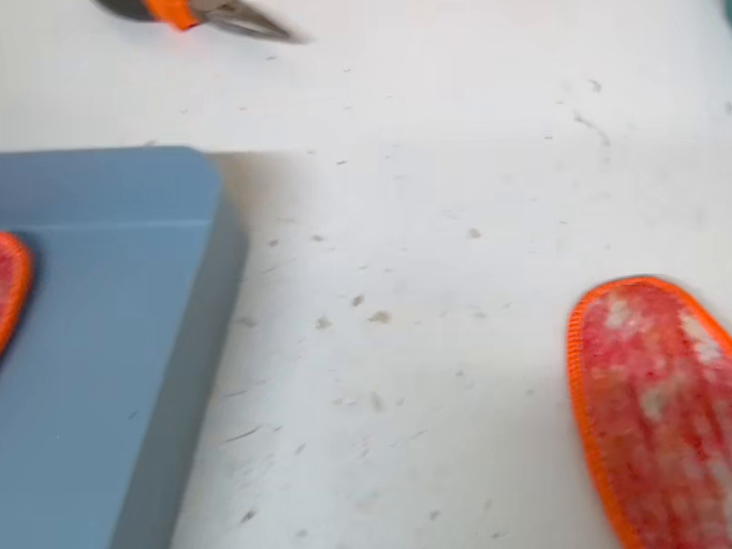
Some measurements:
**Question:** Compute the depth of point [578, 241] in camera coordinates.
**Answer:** Roughly 10.5 inches.

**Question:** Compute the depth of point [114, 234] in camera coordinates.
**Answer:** Roughly 13.2 inches.

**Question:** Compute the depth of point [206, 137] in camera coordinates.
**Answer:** Roughly 14.4 inches.

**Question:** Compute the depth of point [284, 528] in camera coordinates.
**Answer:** Roughly 9.3 inches.

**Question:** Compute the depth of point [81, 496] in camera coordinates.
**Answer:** Roughly 10.4 inches.

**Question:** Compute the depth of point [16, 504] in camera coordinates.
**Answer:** Roughly 10.6 inches.

